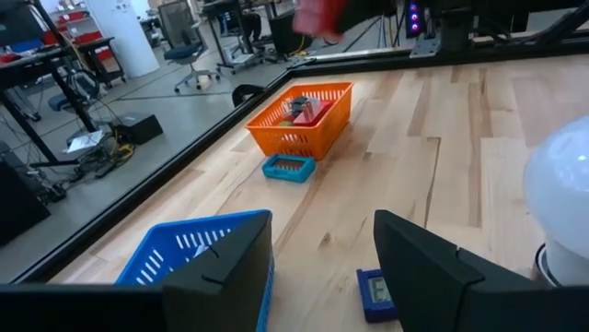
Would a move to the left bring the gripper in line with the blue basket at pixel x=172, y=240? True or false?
True

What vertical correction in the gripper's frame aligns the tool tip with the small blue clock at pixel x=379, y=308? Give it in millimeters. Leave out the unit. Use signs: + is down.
101

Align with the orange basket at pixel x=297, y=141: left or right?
left

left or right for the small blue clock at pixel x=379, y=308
right

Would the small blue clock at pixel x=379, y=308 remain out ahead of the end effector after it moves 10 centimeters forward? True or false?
False

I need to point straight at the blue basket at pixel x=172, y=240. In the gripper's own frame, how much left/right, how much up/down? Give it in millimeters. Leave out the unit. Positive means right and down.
(-122, 95)

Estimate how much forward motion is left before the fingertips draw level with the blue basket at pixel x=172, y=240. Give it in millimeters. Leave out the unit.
130

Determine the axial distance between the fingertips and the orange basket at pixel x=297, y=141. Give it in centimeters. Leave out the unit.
27.8

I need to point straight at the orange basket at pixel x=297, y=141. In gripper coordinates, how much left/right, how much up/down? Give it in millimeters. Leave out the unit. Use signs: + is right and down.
(-11, 43)

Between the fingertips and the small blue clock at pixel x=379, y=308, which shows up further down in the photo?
The small blue clock at pixel x=379, y=308

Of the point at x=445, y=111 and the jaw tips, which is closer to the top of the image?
The point at x=445, y=111

